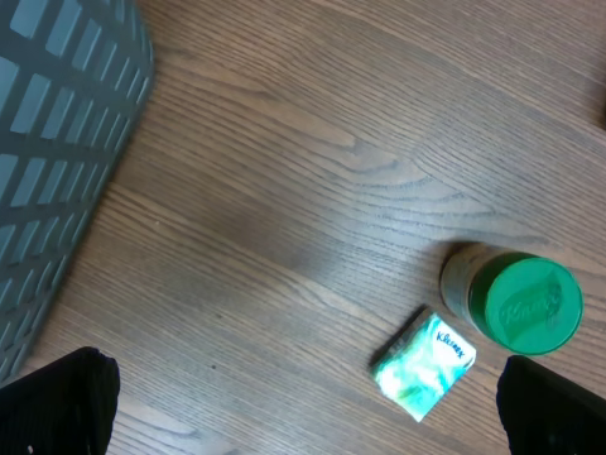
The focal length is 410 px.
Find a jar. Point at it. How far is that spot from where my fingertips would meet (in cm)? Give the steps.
Where the fingertips would meet: at (299, 373), depth: about 9.5 cm
Jar: at (510, 291), depth: about 26.3 cm
Ahead = object depth - fingertip depth = 26.3 - 9.5 = 16.8 cm
Right of the fingertips: about 13.5 cm
Down from the fingertips: about 0.7 cm
Total distance = sqrt(ahead^2 + right^2 + down^2) = sqrt(16.8^2 + 13.5^2 + 0.7^2) = 21.6 cm
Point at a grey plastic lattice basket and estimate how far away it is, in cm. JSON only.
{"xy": [25, 71], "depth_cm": 16.1}
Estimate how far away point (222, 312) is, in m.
0.346
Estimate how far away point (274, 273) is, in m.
0.345
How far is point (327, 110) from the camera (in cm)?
33.6
